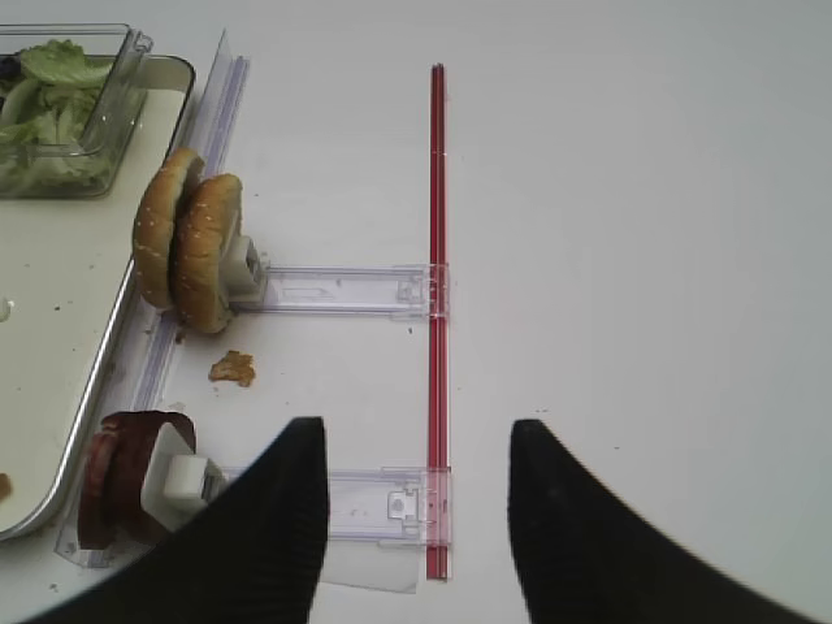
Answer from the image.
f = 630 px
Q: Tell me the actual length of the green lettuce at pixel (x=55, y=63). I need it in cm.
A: approximately 6.8 cm
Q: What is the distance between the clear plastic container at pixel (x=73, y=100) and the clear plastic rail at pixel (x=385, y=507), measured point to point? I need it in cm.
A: approximately 37.0 cm
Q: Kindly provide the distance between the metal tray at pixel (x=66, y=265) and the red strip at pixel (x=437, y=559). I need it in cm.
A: approximately 29.2 cm
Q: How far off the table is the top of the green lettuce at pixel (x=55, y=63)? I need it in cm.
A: approximately 3.5 cm
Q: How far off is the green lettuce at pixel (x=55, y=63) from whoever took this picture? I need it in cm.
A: approximately 47.6 cm
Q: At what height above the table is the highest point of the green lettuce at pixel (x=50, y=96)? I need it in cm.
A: approximately 2.4 cm
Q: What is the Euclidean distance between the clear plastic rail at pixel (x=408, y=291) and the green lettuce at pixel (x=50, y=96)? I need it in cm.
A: approximately 30.7 cm
